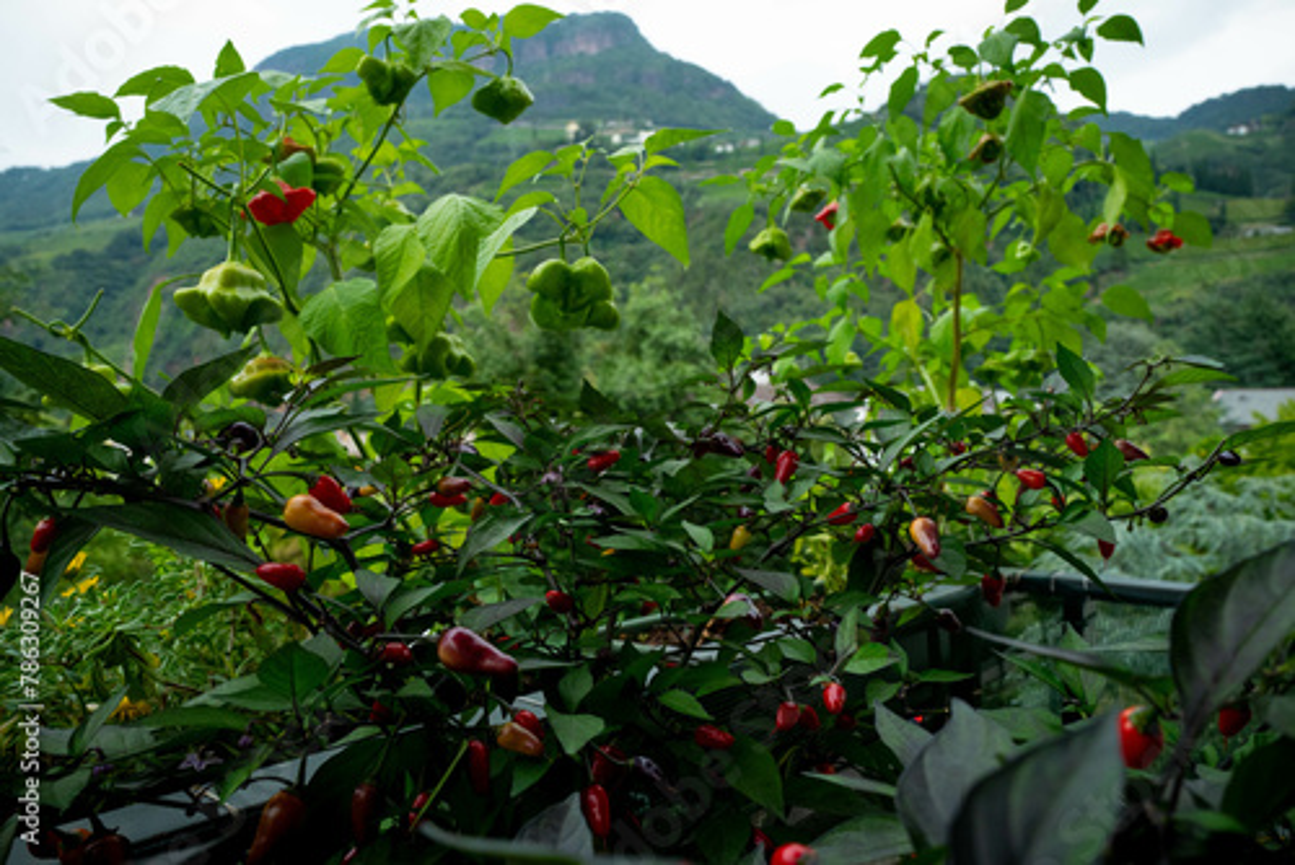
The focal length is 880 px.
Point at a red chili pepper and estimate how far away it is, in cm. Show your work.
Position in the image: (472, 653)
Edge pixels: (439, 643), (516, 672)
Span in pixels = sqrt((516 - 439)^2 + (672 - 643)^2) = 82 px
Actual span ≈ 2.8 cm
Distance = focal length * actual span / span in pixels = 880 * 2.8 / 82 = 30.0 cm
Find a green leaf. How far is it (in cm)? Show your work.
Position in the image: (177, 532)
Edge pixels: (81, 508), (260, 560)
Span in pixels = sqrt((260 - 81)^2 + (560 - 508)^2) = 186 px
Actual span ≈ 6.4 cm
Distance = focal length * actual span / span in pixels = 880 * 6.4 / 186 = 30.3 cm
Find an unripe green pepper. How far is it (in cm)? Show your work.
Position in the image: (229, 299)
Edge pixels: (174, 296), (281, 304)
Span in pixels = sqrt((281 - 174)^2 + (304 - 296)^2) = 107 px
Actual span ≈ 6.3 cm
Distance = focal length * actual span / span in pixels = 880 * 6.3 / 107 = 51.8 cm
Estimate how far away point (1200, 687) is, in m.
0.220
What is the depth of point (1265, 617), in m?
0.218
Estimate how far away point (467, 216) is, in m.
0.489
